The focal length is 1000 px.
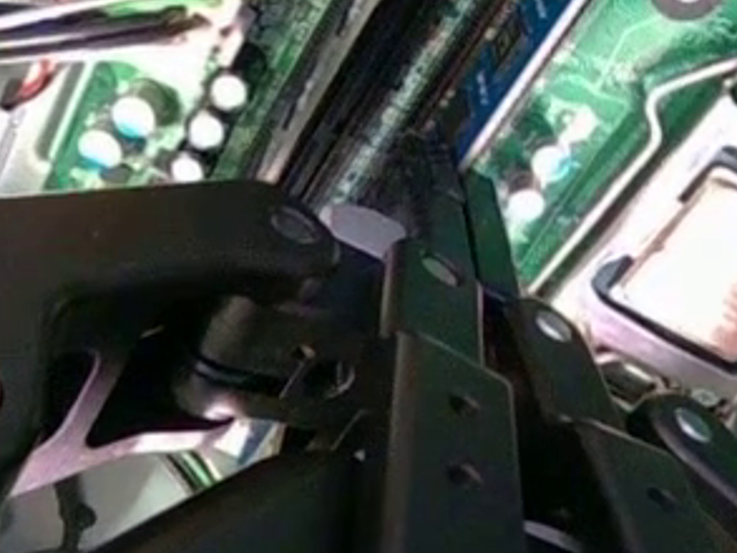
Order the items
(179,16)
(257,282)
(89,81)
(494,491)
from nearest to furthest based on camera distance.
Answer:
(494,491) → (257,282) → (179,16) → (89,81)

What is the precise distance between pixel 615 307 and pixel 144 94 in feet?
0.313

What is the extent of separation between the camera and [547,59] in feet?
0.547

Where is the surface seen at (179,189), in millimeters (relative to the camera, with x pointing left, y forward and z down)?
(22, 115, -10)

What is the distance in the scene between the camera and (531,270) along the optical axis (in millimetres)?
191

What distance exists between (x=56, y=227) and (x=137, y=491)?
6.56 inches

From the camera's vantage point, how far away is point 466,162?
17.7 cm

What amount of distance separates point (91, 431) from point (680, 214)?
0.369 ft

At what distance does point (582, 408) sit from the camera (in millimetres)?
117

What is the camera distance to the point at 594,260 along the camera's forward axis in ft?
0.609

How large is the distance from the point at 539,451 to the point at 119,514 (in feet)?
0.571

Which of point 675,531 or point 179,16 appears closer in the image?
point 675,531

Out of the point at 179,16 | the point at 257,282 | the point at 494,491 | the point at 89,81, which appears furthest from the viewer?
the point at 89,81

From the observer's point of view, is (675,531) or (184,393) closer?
(675,531)

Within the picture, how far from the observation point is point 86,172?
0.189 metres

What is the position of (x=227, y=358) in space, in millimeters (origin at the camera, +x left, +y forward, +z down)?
(16, 113, 9)

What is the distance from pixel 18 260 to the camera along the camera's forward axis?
0.303 feet

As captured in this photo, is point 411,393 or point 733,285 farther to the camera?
point 733,285

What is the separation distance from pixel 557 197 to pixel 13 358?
121mm

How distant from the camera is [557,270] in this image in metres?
0.189

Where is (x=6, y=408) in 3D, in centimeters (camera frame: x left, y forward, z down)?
(2.8, 7.7, 1.0)

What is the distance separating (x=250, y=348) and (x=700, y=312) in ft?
0.350

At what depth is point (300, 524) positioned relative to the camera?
3.26 inches
